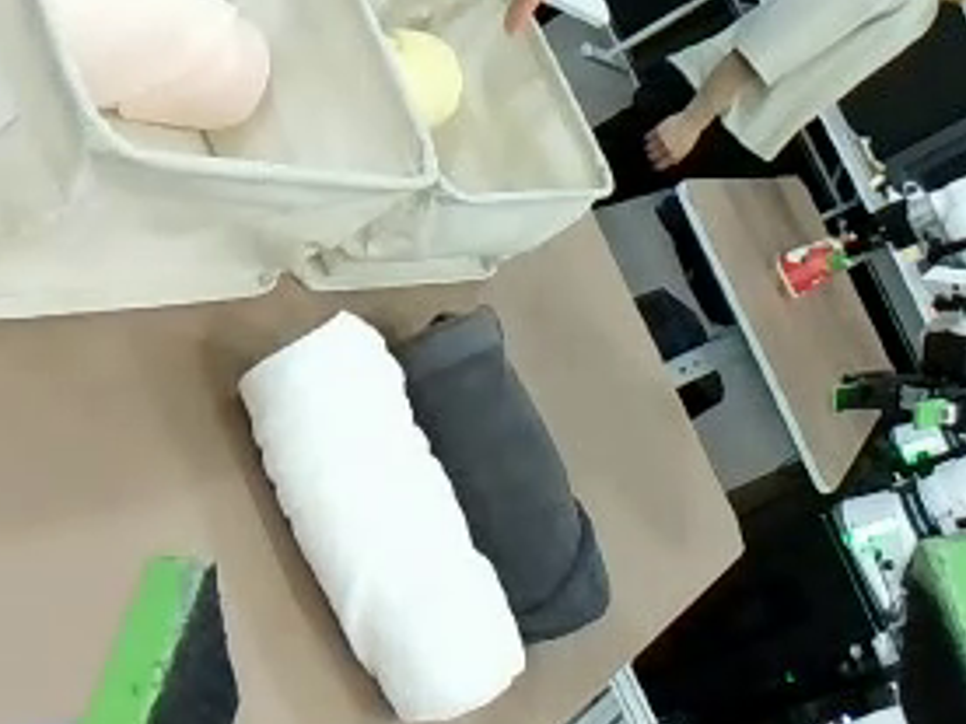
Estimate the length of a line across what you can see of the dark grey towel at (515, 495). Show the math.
True span ≈ 20.3 cm
Opposite edges: (434, 322), (576, 626)
Span in the image = √((576 - 434)² + (626 - 322)²) = 336 px
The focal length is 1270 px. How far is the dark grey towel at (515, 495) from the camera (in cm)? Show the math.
Distance from the camera = focal length × true span / span in the image = 1270 × 20.3 / 336 = 76.7 cm
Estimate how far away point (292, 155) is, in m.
0.714
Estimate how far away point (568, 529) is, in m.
0.759
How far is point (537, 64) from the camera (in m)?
0.995
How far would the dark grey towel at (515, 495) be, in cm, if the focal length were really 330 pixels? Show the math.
Distance from the camera = focal length × true span / span in the image = 330 × 20.3 / 336 = 19.9 cm
